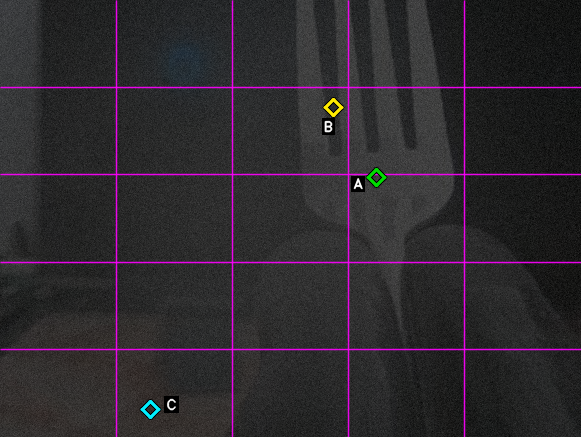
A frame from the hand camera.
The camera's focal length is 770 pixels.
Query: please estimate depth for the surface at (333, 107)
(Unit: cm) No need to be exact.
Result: 12 cm
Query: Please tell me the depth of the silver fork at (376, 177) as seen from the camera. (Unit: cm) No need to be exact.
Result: 11 cm
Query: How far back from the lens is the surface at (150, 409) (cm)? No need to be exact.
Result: 61 cm
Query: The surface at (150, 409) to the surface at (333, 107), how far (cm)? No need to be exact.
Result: 53 cm
